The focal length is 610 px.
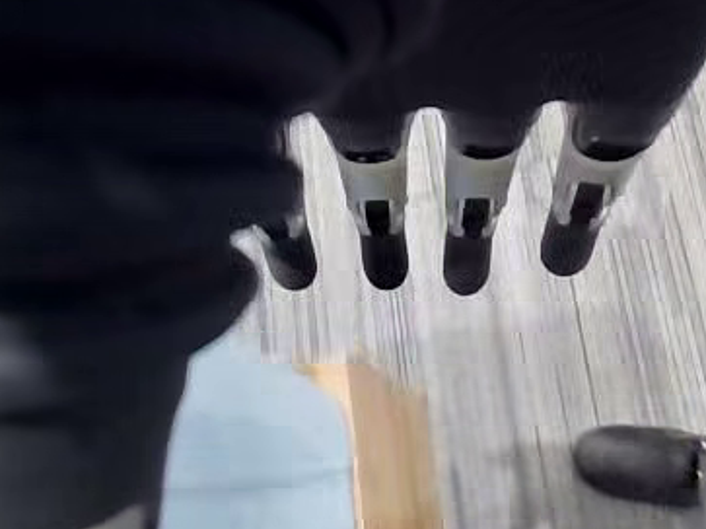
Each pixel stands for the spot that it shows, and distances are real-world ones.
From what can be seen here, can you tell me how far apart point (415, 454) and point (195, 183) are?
1.945 feet

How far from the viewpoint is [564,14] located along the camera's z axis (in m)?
0.083

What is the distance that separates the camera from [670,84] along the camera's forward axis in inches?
3.90

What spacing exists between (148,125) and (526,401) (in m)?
0.652

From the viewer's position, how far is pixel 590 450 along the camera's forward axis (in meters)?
0.593

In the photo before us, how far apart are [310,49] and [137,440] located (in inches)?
1.94

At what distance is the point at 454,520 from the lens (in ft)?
2.105

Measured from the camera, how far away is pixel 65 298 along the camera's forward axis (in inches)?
2.47

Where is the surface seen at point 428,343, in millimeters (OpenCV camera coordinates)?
(91, 94, 722)

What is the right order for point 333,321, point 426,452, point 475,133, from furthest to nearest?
point 333,321
point 426,452
point 475,133

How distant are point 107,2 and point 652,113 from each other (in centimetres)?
9.0

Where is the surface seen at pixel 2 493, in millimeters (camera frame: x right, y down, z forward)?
(-37, 24, 65)

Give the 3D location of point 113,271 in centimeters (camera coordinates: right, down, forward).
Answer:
(-2.5, 0.1, 6.5)

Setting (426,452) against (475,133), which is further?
(426,452)

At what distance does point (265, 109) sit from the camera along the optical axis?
6.9 centimetres

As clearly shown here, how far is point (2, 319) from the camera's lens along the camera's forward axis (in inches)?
2.38

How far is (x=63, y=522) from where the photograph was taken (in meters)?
0.070

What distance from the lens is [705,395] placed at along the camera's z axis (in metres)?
0.591

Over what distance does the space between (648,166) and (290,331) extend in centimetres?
46.7

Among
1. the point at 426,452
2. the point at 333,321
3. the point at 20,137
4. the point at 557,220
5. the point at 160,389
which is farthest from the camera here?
the point at 333,321

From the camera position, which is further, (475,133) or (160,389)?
(475,133)

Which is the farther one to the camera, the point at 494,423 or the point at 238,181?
the point at 494,423

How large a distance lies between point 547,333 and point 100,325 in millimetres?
656
